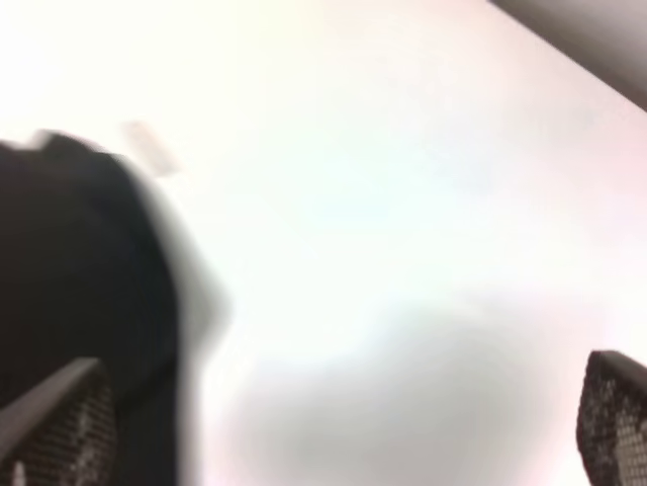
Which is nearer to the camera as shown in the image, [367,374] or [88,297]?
[88,297]

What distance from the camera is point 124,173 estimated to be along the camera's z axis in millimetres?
279

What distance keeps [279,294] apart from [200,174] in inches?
2.81

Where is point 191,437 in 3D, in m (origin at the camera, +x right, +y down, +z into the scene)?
(-0.065, 0.094, 0.302)

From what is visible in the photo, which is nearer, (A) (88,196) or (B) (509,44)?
(A) (88,196)

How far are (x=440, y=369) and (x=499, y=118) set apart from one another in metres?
0.147

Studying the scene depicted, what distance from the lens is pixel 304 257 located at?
31.6 cm

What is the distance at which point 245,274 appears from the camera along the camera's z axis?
1.000ft

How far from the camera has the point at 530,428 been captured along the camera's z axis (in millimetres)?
387

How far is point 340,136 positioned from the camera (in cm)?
31.8

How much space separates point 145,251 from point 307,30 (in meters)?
0.133

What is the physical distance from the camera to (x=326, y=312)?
32.4 cm

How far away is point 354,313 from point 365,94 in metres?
0.115

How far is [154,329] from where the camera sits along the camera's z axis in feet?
0.951

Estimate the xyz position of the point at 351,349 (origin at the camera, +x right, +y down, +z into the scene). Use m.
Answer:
(0.014, 0.057, 0.332)

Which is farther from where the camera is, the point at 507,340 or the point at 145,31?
the point at 507,340

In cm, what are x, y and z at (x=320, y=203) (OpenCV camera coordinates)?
(-0.2, -2.1, 31.7)

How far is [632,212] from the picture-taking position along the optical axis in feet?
1.318

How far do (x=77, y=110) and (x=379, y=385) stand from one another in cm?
20.6

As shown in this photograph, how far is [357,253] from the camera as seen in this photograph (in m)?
0.328

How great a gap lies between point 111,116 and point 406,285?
0.571ft
